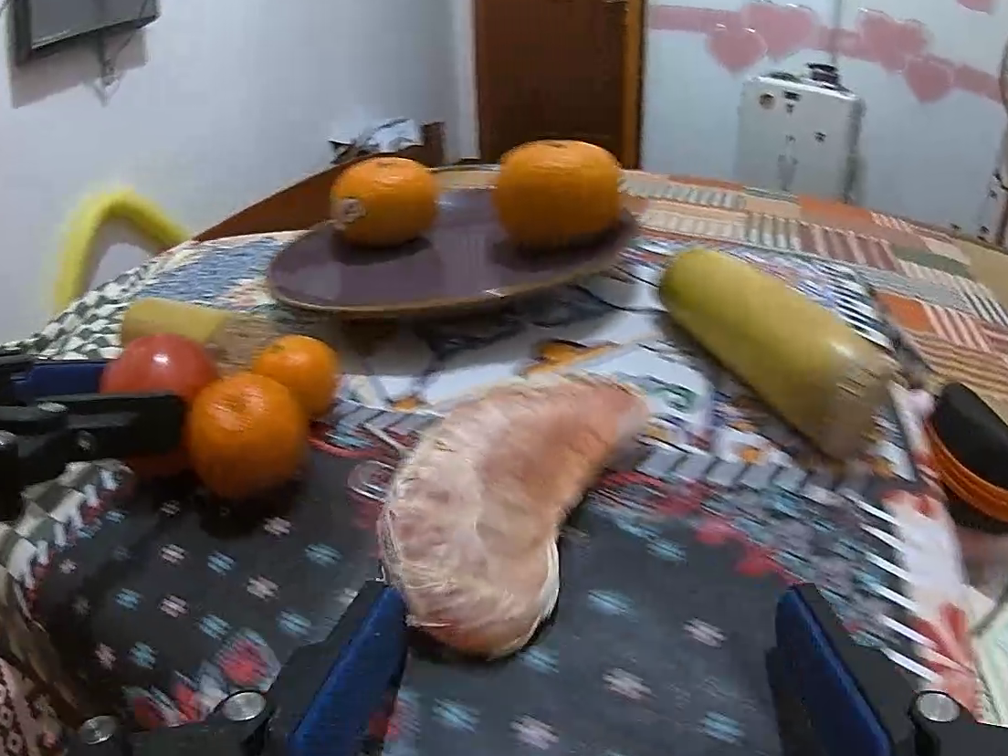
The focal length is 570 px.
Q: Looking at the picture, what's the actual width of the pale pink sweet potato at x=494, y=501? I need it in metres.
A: The pale pink sweet potato at x=494, y=501 is approximately 0.042 metres in width.
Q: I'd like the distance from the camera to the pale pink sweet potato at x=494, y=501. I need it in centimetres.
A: From the lens, the pale pink sweet potato at x=494, y=501 is about 13.2 centimetres away.
